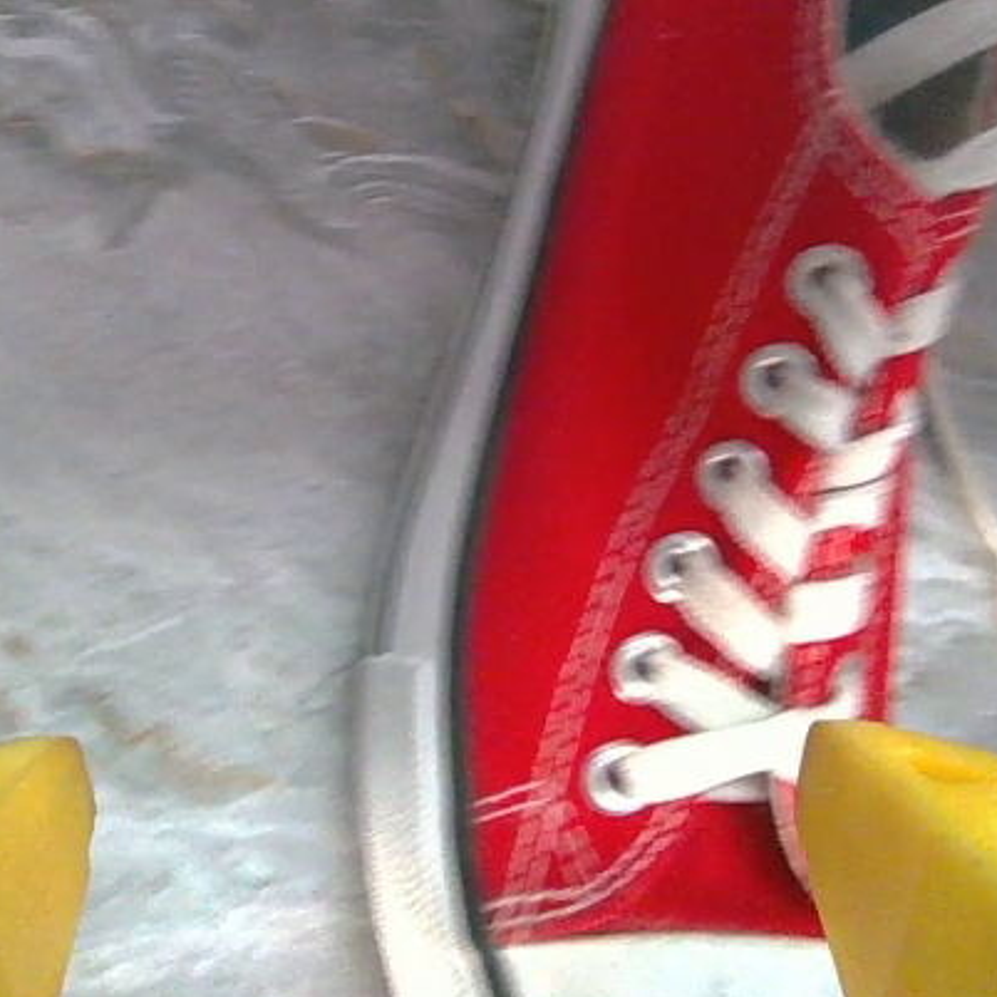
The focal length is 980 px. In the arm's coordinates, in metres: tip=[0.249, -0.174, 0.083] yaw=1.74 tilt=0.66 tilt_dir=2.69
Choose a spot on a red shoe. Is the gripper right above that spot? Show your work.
Red shoe: at (646, 576)
Going straight down, the gripper lands at: (256, 662)
Gap right in the image ≈ 0.046 m
Gap up in the image ≈ 0.015 m
Image right, in the arm's axes = (cos(yaw), sin(yaw)) = (cos(1.74), sin(1.74)) = (-0.168, 0.986)
Image up, in the arm's axes = (-sin(yaw), cos(yaw)) = (-0.986, -0.168)
Move = gap right * image right + gap up * image up = 0.046 * (-0.168, 0.986) + 0.015 * (-0.986, -0.168) = (-0.023, 0.043) m
Goal = tip + move = (0.249, -0.174) + (-0.023, 0.043) = (0.226, -0.131) m
Length of the move = sqrt((-0.023)^2 + 0.043^2) = 0.049 m
Lined up (within 0.02 m)? 0.049 >= 0.02, so no
